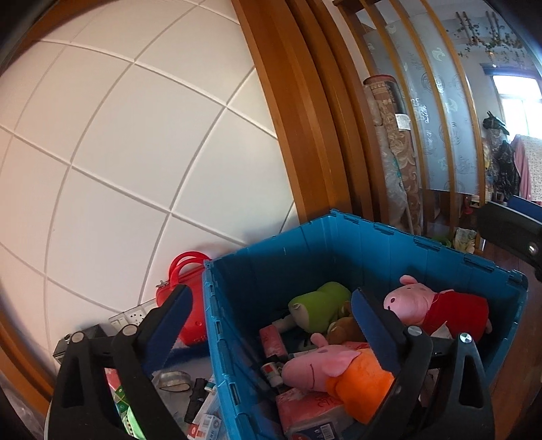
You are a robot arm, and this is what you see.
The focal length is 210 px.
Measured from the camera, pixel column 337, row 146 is 69.6 centimeters away.
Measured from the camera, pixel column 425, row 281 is 30.6 centimeters away.
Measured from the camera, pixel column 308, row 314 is 47.7 centimeters away.
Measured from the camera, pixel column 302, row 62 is 56.8 centimeters away.
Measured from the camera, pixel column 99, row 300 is 52.3 centimeters away.
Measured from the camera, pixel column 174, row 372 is 42.6 centimeters away.
